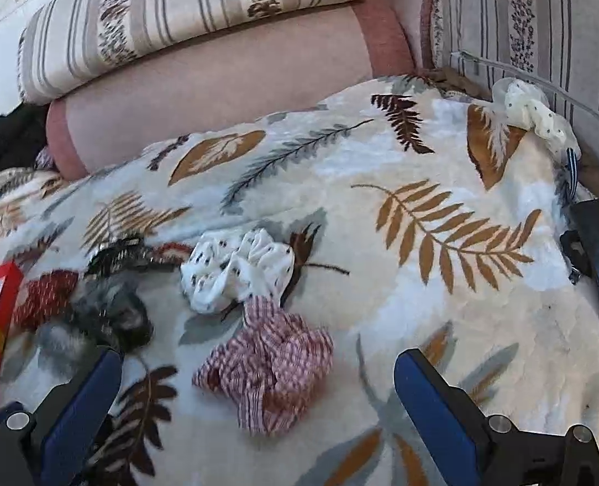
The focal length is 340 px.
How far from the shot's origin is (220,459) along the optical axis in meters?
0.168

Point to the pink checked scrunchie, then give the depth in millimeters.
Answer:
(268, 368), 181 millimeters

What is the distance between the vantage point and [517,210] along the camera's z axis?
0.895 feet

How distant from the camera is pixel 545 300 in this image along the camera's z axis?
19.9 centimetres

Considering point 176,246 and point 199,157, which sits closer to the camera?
point 176,246

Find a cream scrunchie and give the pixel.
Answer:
[533, 109]

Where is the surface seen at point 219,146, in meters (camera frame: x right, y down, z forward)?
(-0.121, -0.150, 0.499)

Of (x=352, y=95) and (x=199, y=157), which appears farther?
(x=352, y=95)

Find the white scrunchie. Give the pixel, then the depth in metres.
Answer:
(237, 269), 0.251 metres

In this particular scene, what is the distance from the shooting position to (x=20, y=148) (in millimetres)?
621

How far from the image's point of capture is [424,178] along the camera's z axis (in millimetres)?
336

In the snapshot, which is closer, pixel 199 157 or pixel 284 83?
pixel 199 157

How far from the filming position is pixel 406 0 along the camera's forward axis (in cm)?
53.9

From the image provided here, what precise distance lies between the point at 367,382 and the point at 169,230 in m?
0.270

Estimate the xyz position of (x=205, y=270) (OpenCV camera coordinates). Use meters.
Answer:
(-0.073, 0.022, 0.258)

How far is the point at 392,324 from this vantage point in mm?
220

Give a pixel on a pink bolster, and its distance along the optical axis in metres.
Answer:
[218, 92], 0.572 metres

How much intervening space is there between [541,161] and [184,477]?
0.410 m

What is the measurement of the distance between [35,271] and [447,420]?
18.98 inches

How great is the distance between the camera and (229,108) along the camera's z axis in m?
0.587

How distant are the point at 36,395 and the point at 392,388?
295 millimetres
